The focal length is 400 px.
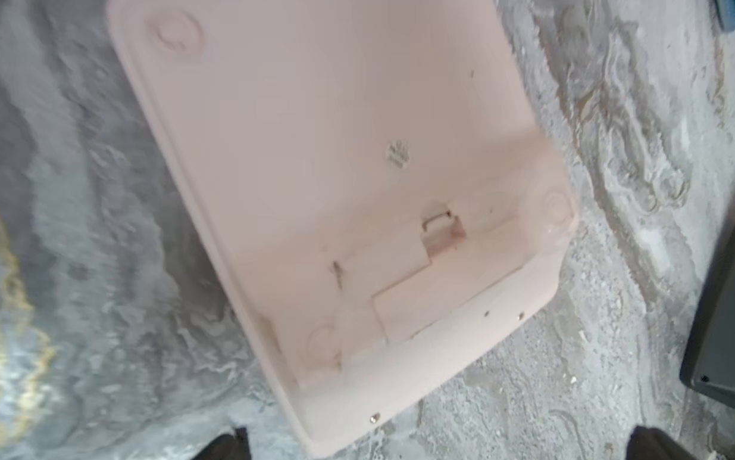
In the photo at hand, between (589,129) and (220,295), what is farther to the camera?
(589,129)

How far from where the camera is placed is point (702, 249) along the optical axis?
0.210 metres

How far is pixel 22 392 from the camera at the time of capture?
4.74 inches

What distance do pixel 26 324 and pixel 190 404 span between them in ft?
0.147

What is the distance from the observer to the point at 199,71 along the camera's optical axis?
0.112m

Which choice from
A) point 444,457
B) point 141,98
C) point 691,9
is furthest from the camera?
point 691,9

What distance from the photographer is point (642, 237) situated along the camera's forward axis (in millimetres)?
192

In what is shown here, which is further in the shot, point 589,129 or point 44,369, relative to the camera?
point 589,129

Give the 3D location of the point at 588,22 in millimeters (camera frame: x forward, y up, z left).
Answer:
(167, 89, -102)

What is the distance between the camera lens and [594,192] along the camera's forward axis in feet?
0.585

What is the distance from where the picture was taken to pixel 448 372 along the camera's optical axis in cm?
14.9

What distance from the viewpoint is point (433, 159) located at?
128mm

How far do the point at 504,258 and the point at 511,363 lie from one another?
69 mm

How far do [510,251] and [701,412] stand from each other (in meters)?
0.220

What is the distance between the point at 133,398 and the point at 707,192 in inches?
11.32

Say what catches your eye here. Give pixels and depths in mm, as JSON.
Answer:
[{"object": "pale pink plastic calculator", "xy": [334, 149], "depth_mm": 120}]

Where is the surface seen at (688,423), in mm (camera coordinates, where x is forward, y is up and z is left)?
(221, -114, -200)

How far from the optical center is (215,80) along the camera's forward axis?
0.113m
